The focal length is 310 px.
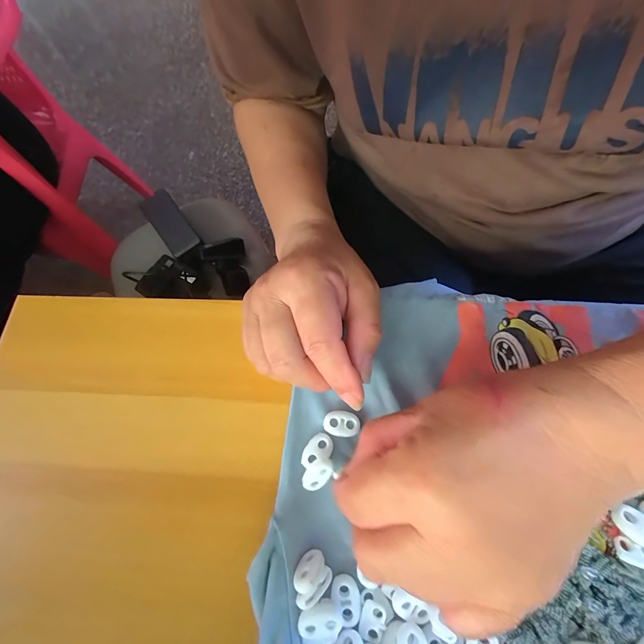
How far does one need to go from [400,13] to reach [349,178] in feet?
0.543

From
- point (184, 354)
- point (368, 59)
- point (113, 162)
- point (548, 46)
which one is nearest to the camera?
point (548, 46)

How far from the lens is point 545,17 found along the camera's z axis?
156 millimetres

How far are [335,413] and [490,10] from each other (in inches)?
9.24

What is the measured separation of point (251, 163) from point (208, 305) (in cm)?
16.2

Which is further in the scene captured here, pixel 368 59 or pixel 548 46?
pixel 368 59

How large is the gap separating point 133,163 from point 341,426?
1176 mm

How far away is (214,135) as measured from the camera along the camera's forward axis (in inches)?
40.67

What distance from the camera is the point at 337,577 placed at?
0.170 m

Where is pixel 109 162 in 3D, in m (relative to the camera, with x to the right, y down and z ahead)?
(-0.493, -0.370, 0.721)

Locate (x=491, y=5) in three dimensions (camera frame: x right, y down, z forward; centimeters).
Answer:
(8.7, -16.2, 16.0)

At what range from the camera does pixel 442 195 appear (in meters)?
0.262

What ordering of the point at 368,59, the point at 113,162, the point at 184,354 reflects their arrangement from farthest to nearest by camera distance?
the point at 113,162 > the point at 184,354 > the point at 368,59

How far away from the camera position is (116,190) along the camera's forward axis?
0.993 m

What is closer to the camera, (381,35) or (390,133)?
(381,35)

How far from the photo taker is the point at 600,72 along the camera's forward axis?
0.516 feet

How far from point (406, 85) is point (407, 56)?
15mm

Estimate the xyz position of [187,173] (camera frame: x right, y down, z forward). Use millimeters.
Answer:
(-423, -465, 977)

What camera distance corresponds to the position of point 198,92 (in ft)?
3.660

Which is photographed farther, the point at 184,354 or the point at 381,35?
the point at 184,354

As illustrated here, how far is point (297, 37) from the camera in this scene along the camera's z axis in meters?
0.224

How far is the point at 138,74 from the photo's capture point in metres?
1.153

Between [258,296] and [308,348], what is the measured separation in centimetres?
4.3
